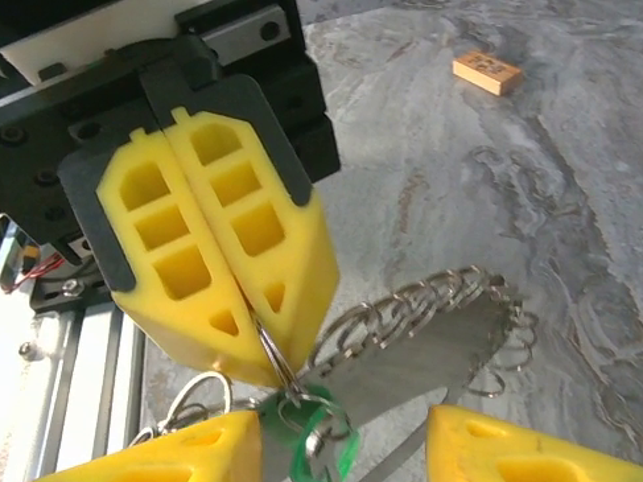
From where this photo was taken, how far away is the spot at pixel (270, 116) (inches)?

It's roughly 4.9 inches from the lens.

nearer the camera? the spot at pixel (423, 174) or the spot at pixel (0, 119)

The spot at pixel (0, 119) is nearer.

camera to the spot at pixel (120, 225) distance pls
I need it in inches.

4.6 inches from the camera.

Compare the spot at pixel (308, 12) with the spot at pixel (209, 369): which one is closer to the camera?

That's the spot at pixel (209, 369).

For this image, determine the depth of the spot at pixel (243, 222). I need it in inches.

That's 4.7 inches.

So how far is the spot at pixel (0, 119) from the spot at pixel (209, 369) (inches)?

My estimate is 3.2 inches.

